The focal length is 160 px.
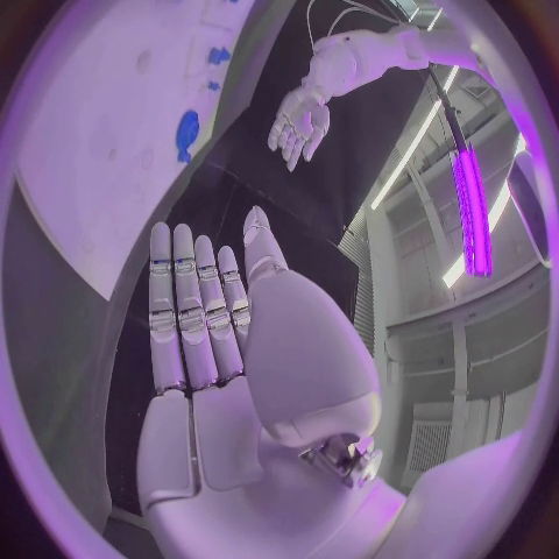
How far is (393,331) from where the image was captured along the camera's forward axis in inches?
61.63

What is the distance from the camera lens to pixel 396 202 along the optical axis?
238.4 cm

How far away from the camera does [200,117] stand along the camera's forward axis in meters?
0.237
